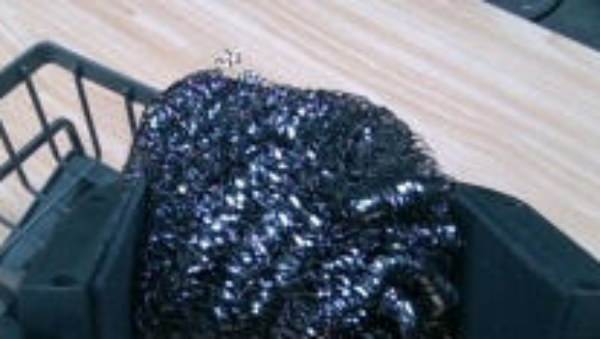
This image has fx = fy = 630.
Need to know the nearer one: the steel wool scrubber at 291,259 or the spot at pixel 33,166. The steel wool scrubber at 291,259.
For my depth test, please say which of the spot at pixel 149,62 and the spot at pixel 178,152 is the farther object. The spot at pixel 149,62.
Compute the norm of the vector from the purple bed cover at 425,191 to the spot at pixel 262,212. Not visible.
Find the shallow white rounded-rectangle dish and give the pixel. Shallow white rounded-rectangle dish not found.
